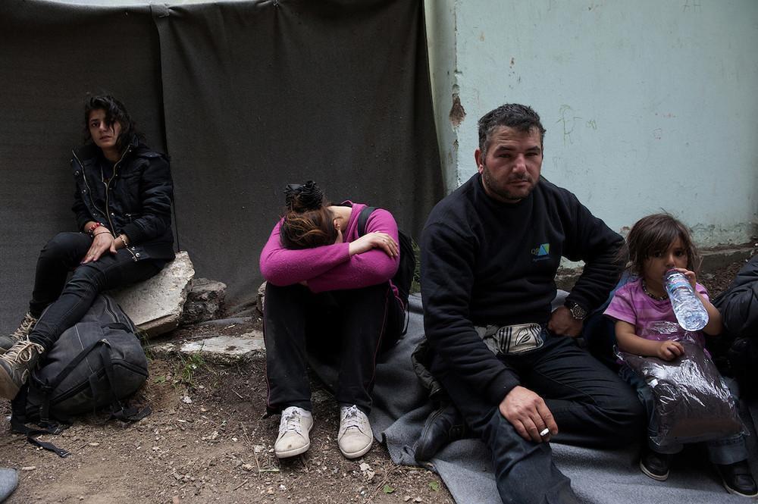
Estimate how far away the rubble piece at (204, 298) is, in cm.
382.4
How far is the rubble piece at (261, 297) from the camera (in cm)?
388.3
